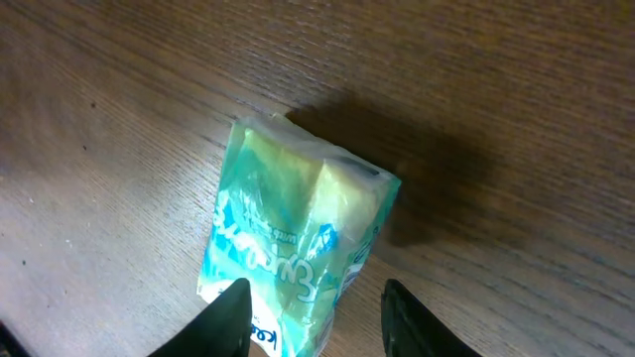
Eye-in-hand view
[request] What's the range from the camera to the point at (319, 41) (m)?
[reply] 0.110m
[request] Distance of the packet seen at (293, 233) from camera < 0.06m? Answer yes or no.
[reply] no
